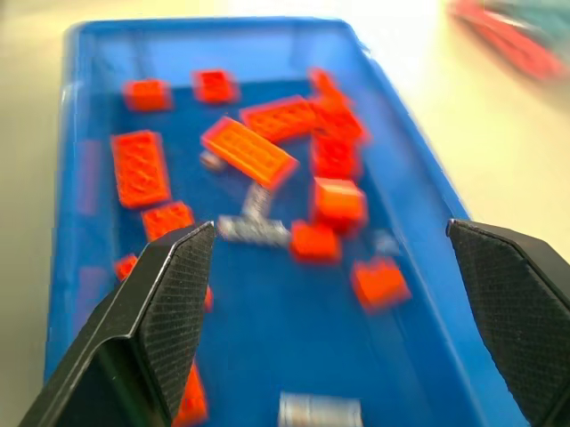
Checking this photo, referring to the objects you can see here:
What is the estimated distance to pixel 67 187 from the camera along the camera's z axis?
191 millimetres

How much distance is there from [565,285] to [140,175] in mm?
245

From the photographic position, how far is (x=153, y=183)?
252mm

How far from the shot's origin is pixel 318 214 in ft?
0.80

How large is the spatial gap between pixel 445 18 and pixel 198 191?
0.43m

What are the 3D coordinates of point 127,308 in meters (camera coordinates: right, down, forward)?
(-0.026, 0.017, 0.060)

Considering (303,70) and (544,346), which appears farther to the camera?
(303,70)

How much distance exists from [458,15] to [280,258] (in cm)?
44.2

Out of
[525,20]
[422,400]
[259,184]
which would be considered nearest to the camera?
[422,400]

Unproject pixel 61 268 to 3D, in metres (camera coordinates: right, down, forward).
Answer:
(-0.105, 0.027, 0.166)

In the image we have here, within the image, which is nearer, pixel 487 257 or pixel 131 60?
pixel 487 257

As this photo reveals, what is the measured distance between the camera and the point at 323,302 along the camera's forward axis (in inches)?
8.91

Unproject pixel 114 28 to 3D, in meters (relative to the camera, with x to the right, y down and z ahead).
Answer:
(-0.127, -0.140, 0.265)

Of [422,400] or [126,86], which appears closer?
[422,400]

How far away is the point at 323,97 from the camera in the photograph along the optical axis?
315mm

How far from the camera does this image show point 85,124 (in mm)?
231

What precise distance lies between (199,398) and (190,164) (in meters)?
0.17

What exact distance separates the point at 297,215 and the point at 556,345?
20.1 centimetres

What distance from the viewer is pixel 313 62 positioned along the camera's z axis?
0.33 meters

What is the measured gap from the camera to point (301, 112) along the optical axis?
0.993 feet

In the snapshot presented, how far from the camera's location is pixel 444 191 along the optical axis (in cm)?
21.1

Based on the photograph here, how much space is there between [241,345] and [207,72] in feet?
0.77

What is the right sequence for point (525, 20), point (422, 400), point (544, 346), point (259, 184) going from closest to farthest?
1. point (544, 346)
2. point (422, 400)
3. point (259, 184)
4. point (525, 20)
